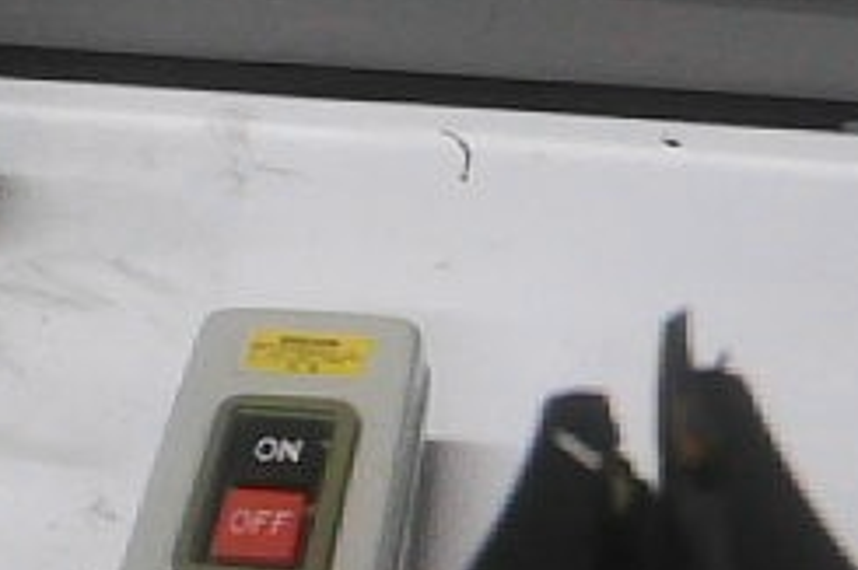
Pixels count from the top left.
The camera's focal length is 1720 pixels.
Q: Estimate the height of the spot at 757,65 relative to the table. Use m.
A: Its height is 0.020 m.
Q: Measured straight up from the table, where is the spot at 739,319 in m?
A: It's 0.000 m up.
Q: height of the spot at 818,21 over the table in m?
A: It's 0.041 m up.
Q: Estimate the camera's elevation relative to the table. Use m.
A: It's 0.359 m up.
